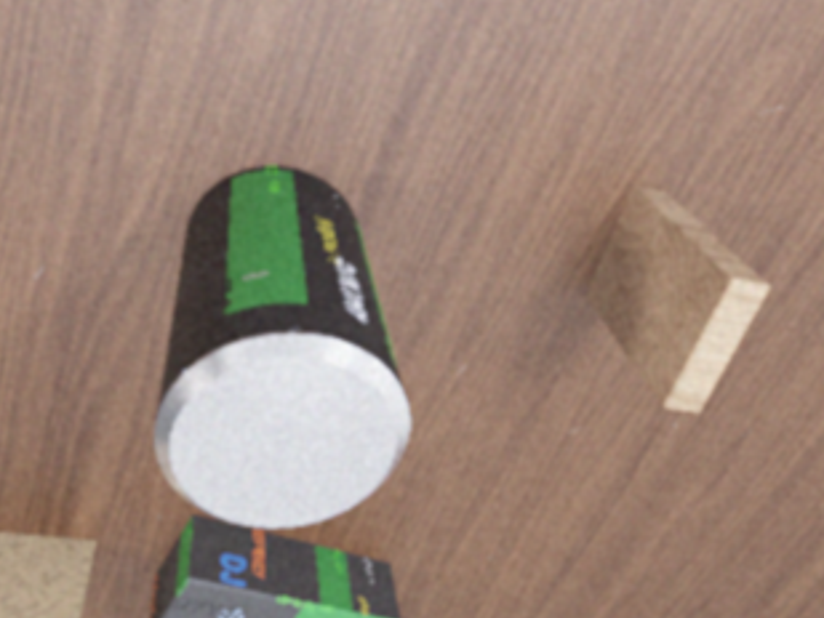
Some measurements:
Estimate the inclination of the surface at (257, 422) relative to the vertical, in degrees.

90 deg

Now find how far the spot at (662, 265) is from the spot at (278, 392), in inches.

7 inches

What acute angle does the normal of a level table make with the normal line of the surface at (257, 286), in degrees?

90 deg

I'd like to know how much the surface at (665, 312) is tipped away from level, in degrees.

90 deg

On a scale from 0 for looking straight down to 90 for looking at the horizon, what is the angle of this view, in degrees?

33 deg

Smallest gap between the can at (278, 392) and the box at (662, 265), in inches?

4 inches

